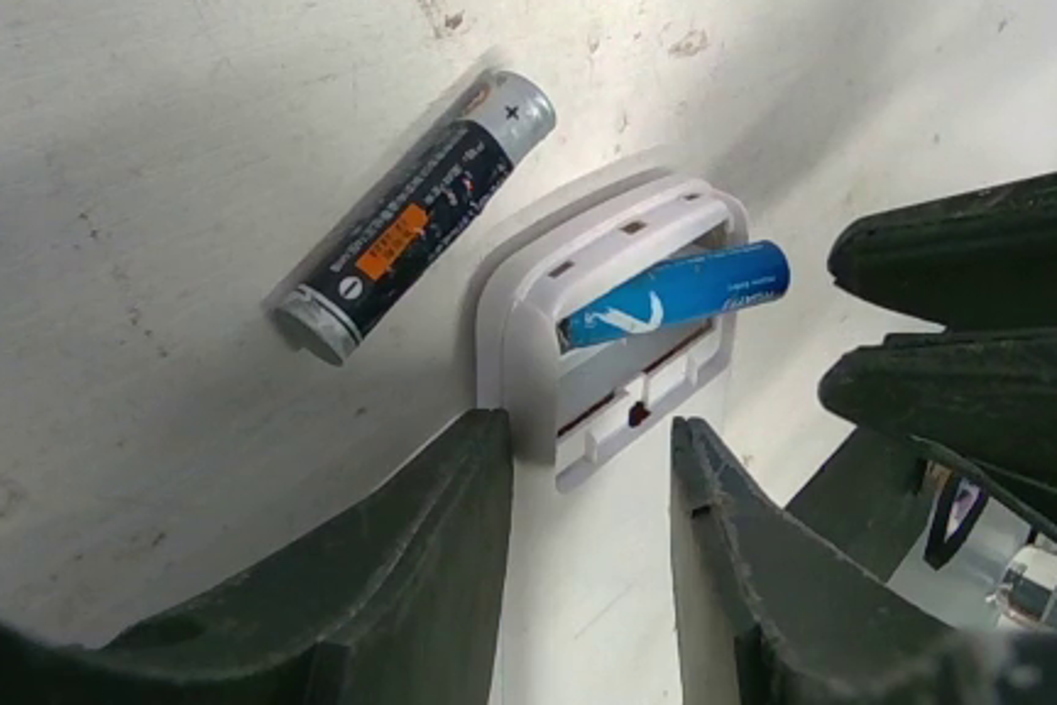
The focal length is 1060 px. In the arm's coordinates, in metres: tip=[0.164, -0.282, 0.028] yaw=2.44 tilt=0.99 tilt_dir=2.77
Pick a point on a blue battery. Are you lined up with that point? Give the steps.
Blue battery: pixel (693, 287)
Going straight down, the gripper lands at: (551, 414)
Offset right in the image ≈ 0.026 m
Offset up in the image ≈ 0.009 m
Image right, in the arm's axes = (cos(yaw), sin(yaw)) = (cos(2.44), sin(2.44)) = (-0.764, 0.645)
Image up, in the arm's axes = (-sin(yaw), cos(yaw)) = (-0.645, -0.764)
Move = offset right × image right + offset up × image up = 0.026 × (-0.764, 0.645) + 0.009 × (-0.645, -0.764) = (-0.026, 0.010) m
Goal = tip + move = (0.164, -0.282) + (-0.026, 0.010) = (0.138, -0.272) m
Length of the move = √((-0.026)² + 0.010²) = 0.028 m
Lined up (within 0.02 m)? 0.028 ≥ 0.02, so no
